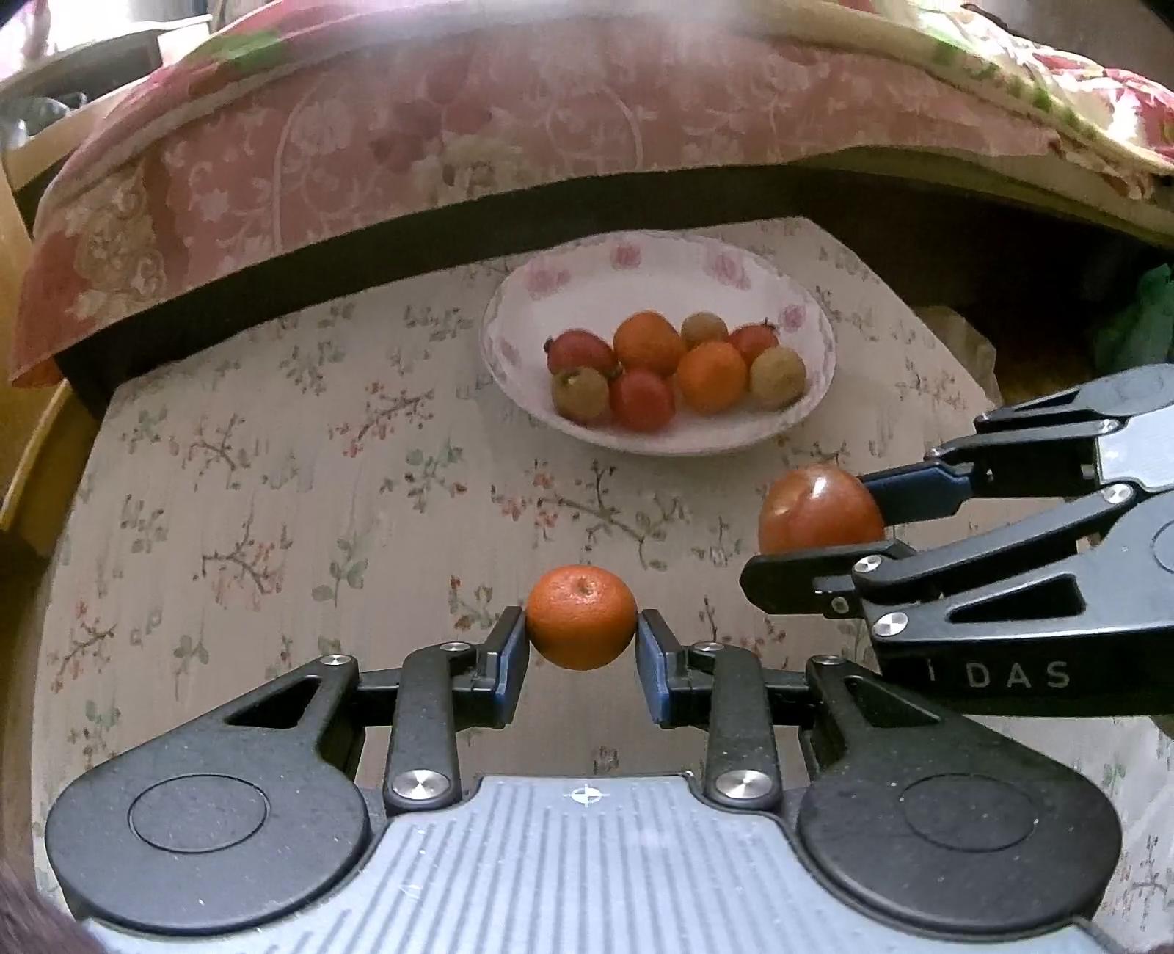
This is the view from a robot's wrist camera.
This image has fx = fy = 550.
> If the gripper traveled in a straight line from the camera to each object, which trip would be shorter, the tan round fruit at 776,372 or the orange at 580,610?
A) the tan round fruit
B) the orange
B
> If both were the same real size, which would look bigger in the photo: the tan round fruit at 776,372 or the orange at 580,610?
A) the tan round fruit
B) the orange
B
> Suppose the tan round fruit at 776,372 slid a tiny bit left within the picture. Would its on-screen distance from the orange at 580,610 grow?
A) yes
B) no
B
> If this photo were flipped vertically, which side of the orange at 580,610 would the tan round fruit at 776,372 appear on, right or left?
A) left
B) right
B
